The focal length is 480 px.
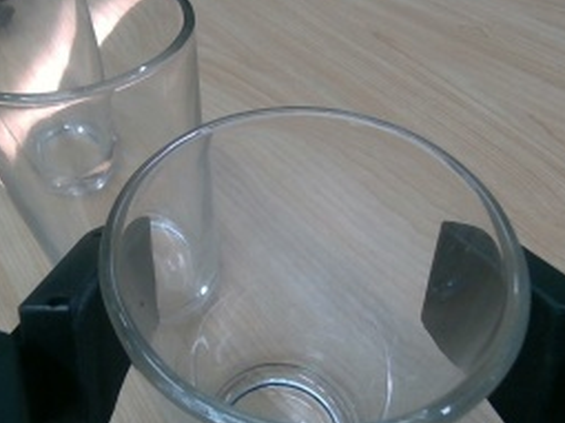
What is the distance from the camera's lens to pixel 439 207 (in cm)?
9.1

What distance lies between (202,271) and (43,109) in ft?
0.181

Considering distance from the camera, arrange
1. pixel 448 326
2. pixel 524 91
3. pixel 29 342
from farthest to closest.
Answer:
1. pixel 524 91
2. pixel 448 326
3. pixel 29 342

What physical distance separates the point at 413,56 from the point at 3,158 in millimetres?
275

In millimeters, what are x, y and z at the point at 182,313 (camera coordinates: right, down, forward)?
(-27, 27, 127)

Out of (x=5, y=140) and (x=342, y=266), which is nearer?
(x=5, y=140)

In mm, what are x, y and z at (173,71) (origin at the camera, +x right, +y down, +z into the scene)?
(-24, -31, 107)

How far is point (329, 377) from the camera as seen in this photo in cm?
16.1

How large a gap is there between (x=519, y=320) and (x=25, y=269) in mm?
189

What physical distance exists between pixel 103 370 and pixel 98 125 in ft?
0.171

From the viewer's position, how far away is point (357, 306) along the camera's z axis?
13.4 cm

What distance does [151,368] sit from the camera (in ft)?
0.200

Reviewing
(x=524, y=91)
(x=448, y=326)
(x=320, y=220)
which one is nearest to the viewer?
(x=448, y=326)

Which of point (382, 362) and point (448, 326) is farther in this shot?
point (382, 362)

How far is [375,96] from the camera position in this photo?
290mm

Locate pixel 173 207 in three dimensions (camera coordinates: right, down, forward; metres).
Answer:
(-0.021, -0.001, 0.093)

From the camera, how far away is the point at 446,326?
0.299ft

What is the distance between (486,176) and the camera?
0.247 m

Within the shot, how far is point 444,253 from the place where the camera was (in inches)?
3.66

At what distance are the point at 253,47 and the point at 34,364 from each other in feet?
0.945

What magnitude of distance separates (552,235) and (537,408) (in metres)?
0.167

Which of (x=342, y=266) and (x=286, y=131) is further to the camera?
(x=342, y=266)

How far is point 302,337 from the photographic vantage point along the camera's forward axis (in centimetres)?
15.8
